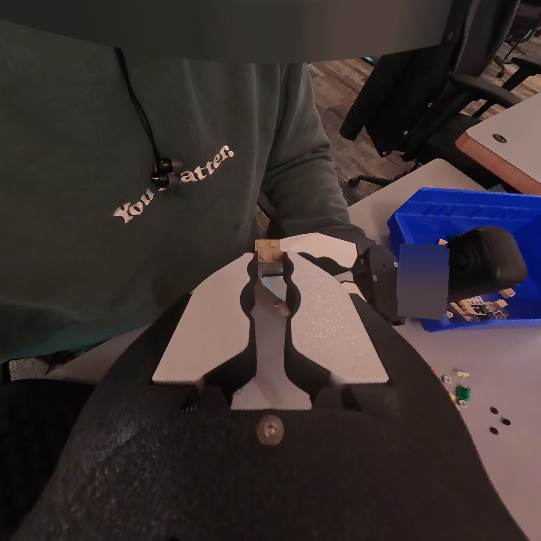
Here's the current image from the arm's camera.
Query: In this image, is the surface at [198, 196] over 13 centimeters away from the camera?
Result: Yes
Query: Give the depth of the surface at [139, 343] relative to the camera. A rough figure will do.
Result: Approx. 3 inches
